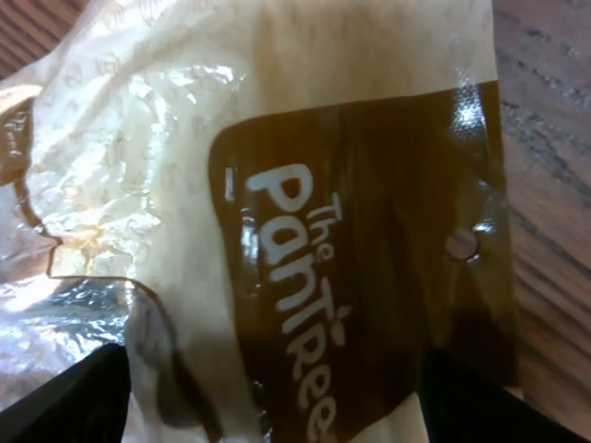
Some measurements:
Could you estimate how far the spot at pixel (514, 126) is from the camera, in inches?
3.4

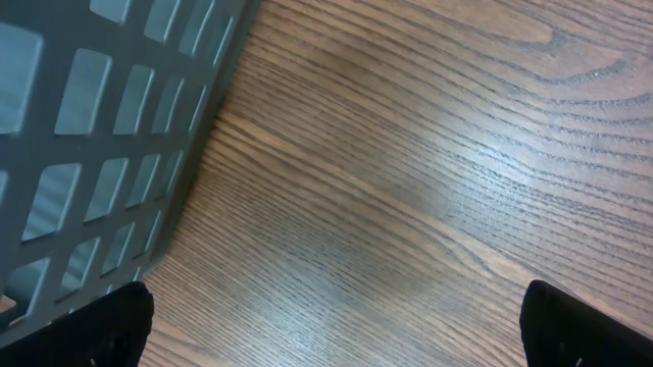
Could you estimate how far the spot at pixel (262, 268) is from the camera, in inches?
8.9

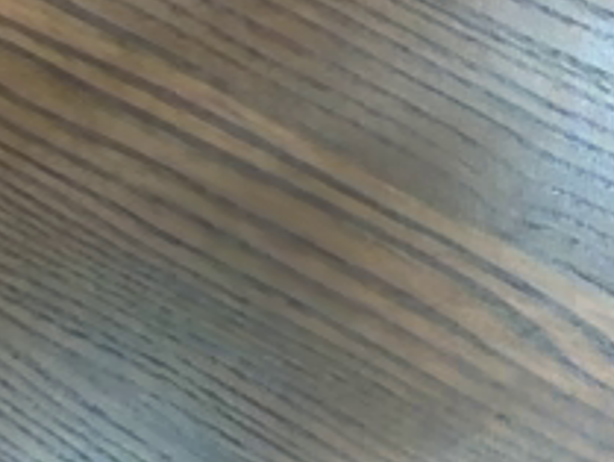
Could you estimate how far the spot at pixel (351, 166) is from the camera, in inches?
8.2

